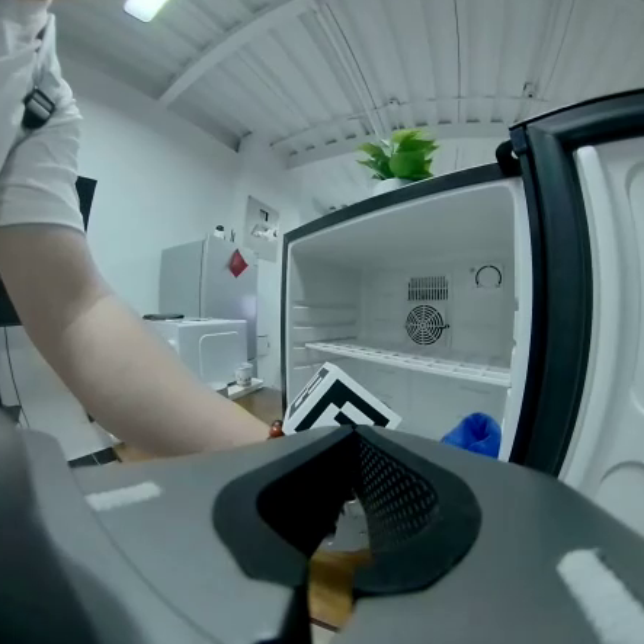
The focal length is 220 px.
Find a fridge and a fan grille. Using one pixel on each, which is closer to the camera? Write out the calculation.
Fridge: pixel (208, 276), depth: about 120.3 cm
Fan grille: pixel (425, 322), depth: about 43.0 cm
Depths: 43.0 < 120.3
Closer: fan grille
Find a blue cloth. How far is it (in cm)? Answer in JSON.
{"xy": [476, 435], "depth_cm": 19.7}
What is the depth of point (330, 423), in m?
0.150
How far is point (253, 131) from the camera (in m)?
1.795
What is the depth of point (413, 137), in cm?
31.0
